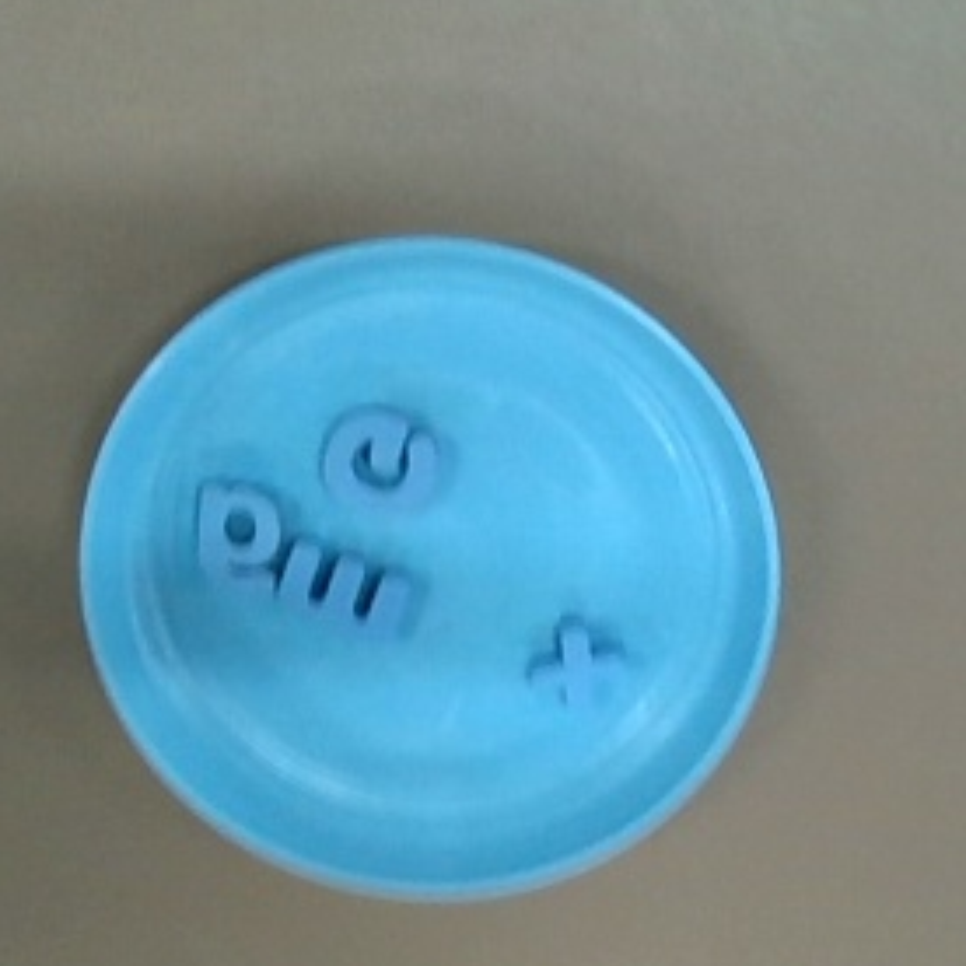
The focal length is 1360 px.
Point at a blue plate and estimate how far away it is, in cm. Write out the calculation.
Pixel: (432, 537)
Edge pixels: (82, 568), (778, 568)
Apparent size = 778 - 82 = 696 px
Physical size ≈ 19.6 cm
Depth = focal length * physical size / apparent size = 1360 * 19.6 / 696 = 38.3 cm
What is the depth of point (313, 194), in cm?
36.5
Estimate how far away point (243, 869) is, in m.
0.44
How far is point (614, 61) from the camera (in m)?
0.36
